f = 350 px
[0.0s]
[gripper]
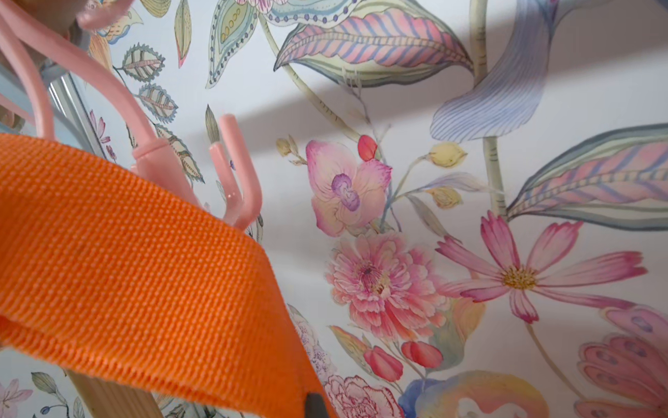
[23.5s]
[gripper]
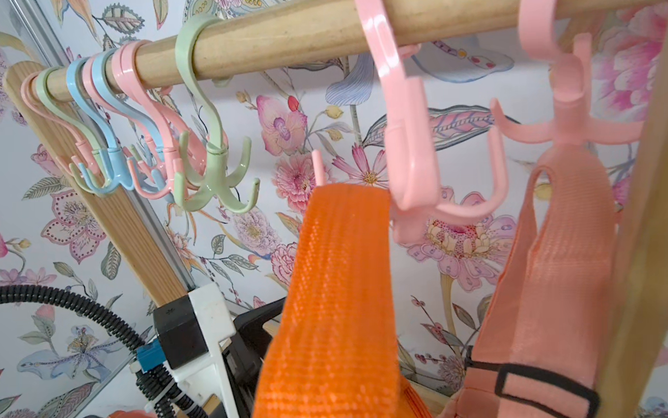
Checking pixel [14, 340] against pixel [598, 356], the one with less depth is pixel [598, 356].
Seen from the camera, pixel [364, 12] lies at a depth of 14.0cm.
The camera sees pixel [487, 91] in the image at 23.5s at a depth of 33.4cm.
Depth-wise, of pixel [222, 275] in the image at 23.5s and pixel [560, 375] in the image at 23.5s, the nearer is pixel [560, 375] in the image at 23.5s.
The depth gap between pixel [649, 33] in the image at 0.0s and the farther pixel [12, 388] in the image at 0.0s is 30.6cm.
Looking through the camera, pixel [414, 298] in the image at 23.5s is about 53.2cm away.
